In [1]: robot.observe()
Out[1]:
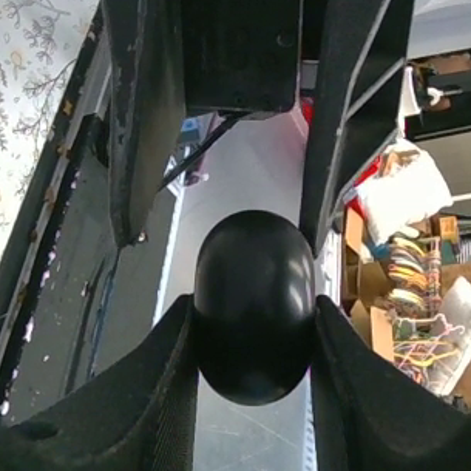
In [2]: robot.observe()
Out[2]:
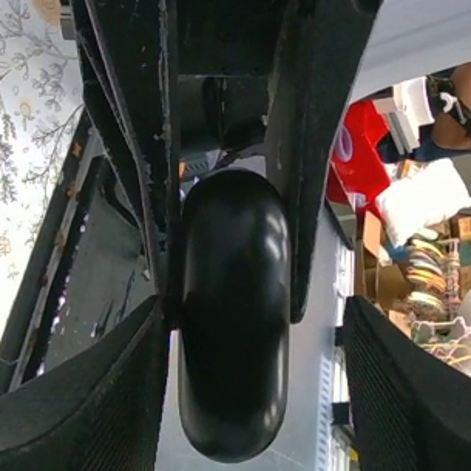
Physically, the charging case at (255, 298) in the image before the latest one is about 3.8 cm in length.
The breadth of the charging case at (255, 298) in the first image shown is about 2.2 cm.
